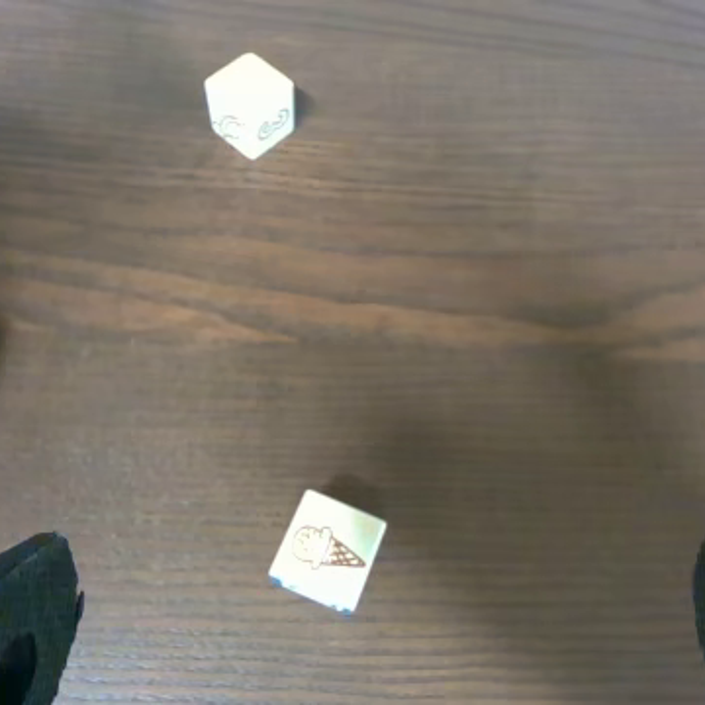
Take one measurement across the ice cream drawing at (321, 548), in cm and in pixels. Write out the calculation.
Actual size: about 1.8 cm
Edge pixels: (292, 548), (349, 548)
Size in the image = 349 - 292 = 57 px
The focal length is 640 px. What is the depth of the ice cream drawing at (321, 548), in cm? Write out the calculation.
Distance from the camera = focal length * actual size / size in the image = 640 * 1.8 / 57 = 20.2 cm
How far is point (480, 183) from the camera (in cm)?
31.8
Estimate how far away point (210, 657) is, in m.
0.217
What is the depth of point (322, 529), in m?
0.210
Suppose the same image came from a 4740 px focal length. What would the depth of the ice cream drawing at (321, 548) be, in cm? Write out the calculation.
Distance from the camera = focal length * actual size / size in the image = 4740 * 1.8 / 57 = 149.7 cm
